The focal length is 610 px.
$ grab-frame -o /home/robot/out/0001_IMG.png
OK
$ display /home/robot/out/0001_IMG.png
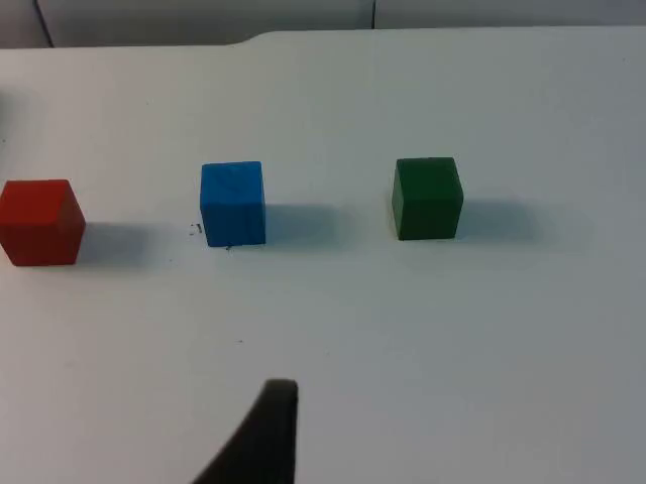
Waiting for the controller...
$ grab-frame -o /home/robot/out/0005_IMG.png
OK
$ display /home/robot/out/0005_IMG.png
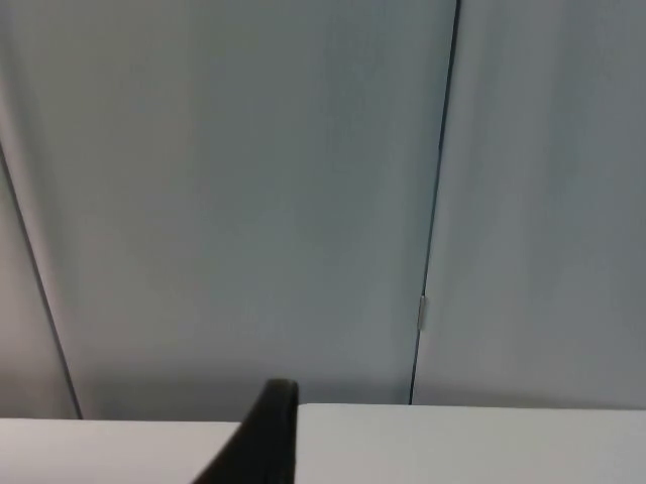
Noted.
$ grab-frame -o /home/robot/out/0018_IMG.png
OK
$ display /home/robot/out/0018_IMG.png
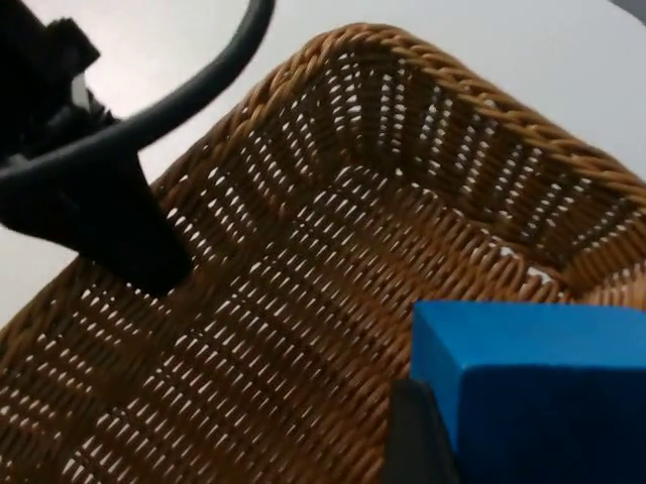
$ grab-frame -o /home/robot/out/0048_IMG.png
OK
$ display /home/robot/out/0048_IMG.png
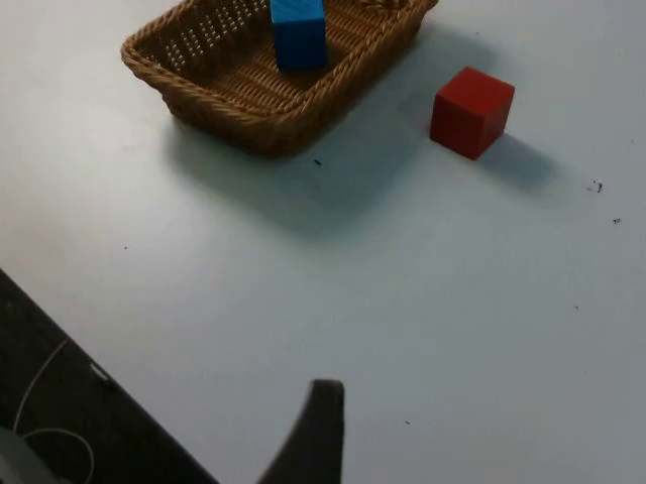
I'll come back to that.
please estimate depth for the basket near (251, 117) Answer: 485 mm
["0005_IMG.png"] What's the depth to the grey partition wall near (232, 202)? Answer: 606 mm
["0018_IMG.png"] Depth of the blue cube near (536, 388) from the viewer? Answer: 97 mm
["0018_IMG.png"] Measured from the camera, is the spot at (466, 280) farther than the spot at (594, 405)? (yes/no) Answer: yes
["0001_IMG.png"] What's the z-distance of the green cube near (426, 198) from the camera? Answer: 488 mm
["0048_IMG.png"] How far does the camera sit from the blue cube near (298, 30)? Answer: 582 mm
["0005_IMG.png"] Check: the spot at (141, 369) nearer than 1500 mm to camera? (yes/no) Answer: yes
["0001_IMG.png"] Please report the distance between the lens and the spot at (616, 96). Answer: 664 mm
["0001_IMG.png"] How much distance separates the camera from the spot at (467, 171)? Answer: 585 mm
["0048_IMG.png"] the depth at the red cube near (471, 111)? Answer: 513 mm
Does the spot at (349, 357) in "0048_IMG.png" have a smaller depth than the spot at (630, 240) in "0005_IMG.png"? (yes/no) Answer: yes
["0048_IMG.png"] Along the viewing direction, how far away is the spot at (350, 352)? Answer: 435 mm
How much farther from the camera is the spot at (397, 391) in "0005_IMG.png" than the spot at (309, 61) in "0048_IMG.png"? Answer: 137 mm
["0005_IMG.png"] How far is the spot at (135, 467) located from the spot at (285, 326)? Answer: 213 mm
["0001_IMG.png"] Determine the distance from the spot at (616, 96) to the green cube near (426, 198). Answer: 317 mm
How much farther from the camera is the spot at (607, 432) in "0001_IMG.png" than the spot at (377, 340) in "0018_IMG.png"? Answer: 80 mm
